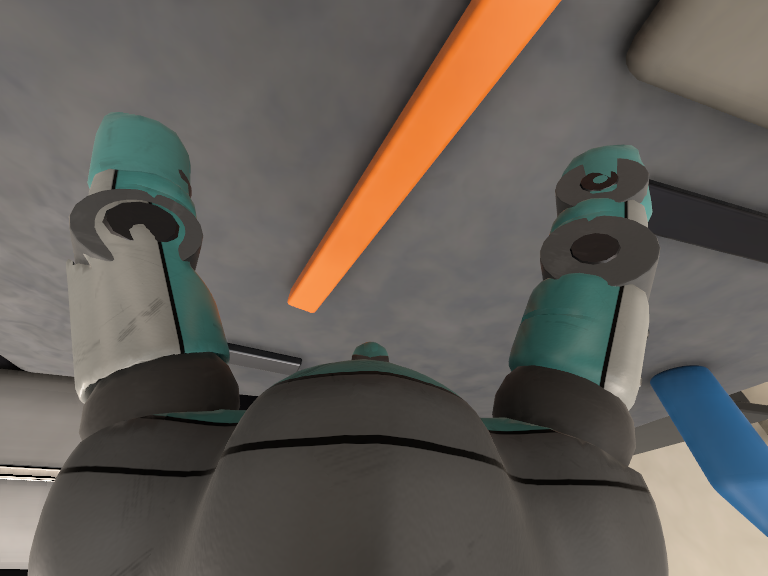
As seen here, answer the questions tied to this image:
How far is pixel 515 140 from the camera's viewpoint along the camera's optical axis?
0.194 m

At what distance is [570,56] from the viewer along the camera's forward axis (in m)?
0.161

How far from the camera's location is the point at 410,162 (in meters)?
0.183

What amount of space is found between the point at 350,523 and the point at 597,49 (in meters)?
0.230

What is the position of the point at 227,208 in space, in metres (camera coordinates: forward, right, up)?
(0.235, -0.124, 0.063)

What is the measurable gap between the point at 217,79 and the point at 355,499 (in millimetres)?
221

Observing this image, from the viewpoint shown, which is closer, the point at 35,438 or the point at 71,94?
the point at 71,94

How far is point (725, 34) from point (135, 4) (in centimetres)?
27.6

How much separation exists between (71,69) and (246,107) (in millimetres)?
95

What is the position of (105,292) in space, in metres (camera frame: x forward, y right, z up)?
(0.055, -0.052, -0.001)

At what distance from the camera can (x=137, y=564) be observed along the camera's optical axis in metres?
0.037

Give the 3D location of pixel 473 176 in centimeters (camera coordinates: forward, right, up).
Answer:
(21.3, 6.4, 8.0)

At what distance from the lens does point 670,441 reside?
131.8cm

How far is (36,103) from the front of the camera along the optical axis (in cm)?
18.1

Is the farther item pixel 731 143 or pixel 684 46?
pixel 731 143

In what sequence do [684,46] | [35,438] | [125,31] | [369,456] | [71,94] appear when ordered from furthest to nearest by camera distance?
[35,438], [71,94], [125,31], [684,46], [369,456]

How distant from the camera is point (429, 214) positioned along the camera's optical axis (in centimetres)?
23.7

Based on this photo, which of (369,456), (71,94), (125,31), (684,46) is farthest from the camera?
(71,94)

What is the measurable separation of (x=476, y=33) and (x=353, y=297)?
232 mm

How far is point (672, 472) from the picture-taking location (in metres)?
2.670

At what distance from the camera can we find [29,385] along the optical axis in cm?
111.3

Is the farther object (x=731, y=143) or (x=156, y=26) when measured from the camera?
(x=731, y=143)

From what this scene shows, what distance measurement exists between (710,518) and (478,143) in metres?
3.872
